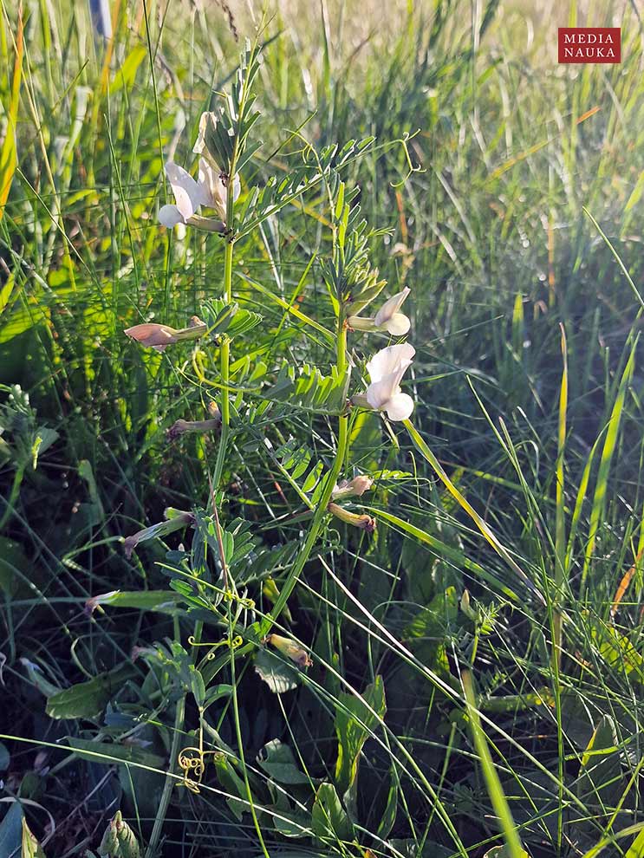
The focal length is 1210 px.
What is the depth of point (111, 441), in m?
0.532
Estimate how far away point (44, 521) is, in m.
0.524
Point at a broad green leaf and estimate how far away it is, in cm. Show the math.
Location: (356, 729)
Opposite edges: (338, 788), (376, 676)
Size in the image = sqrt((376 - 338)^2 + (788 - 676)^2) = 118 px
True size: about 4.2 cm
Depth = focal length * true size / size in the image = 1210 * 4.2 / 118 = 43.1 cm
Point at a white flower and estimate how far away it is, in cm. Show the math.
Location: (198, 188)
Opposite edges: (190, 223), (215, 114)
Size in the image = sqrt((215 - 190)^2 + (223 - 114)^2) = 112 px
True size: about 3.6 cm
Depth = focal length * true size / size in the image = 1210 * 3.6 / 112 = 38.9 cm
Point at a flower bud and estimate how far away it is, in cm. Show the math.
Location: (165, 334)
Opposite edges: (126, 335), (207, 328)
Size in the image = sqrt((207 - 126)^2 + (335 - 328)^2) = 81 px
True size: about 2.6 cm
Depth = focal length * true size / size in the image = 1210 * 2.6 / 81 = 38.8 cm
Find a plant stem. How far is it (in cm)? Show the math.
Location: (323, 498)
Opposite edges: (263, 636), (341, 314)
Size in the image = sqrt((341 - 263)^2 + (636 - 314)^2) = 331 px
True size: about 10.9 cm
Depth = focal length * true size / size in the image = 1210 * 10.9 / 331 = 39.8 cm
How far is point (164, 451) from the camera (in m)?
0.507
